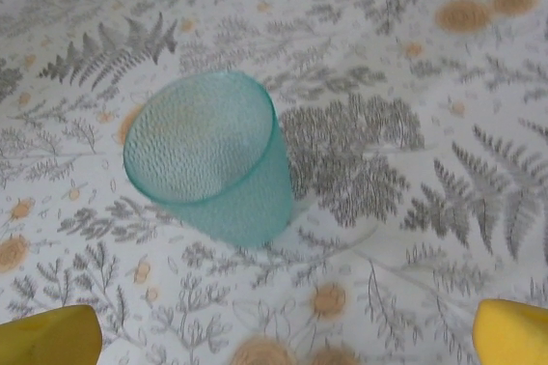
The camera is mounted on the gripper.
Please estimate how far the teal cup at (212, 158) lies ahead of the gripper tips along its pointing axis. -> Looks like 16 cm.
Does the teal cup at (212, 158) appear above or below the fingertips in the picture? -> In the picture, the teal cup at (212, 158) is above the fingertips.
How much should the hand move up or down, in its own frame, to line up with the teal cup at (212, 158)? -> Go 2 cm down.
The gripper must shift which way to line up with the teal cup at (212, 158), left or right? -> Left for the teal cup at (212, 158).
